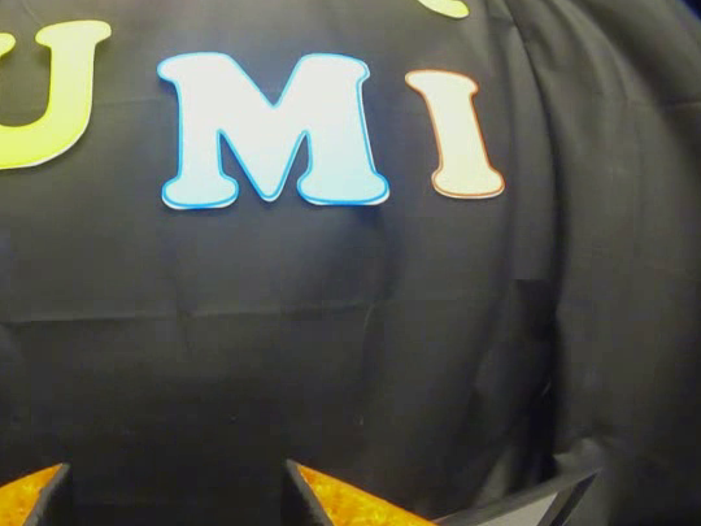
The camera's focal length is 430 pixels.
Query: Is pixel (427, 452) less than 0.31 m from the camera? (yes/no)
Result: No.
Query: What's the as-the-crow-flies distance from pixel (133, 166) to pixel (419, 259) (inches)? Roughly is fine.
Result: ~19 in.
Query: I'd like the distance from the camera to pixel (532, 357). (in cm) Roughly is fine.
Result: ~82 cm.
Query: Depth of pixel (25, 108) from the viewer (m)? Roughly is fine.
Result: ~0.48 m.
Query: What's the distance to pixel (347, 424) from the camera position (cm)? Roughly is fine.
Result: ~68 cm.
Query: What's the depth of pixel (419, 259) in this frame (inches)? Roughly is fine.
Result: ~28 in.
